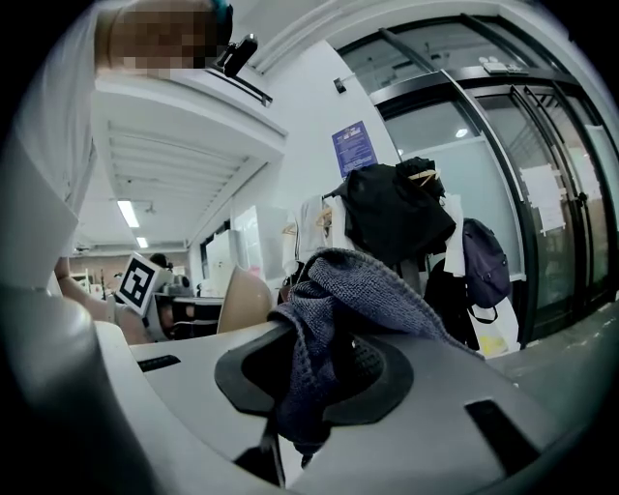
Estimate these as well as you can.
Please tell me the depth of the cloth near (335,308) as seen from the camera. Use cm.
9.2 cm
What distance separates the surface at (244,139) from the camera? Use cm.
114.1 cm
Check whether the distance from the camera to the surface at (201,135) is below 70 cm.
No
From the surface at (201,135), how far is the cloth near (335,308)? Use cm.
170.2 cm
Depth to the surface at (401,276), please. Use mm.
577 mm
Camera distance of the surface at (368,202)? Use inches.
24.0 in
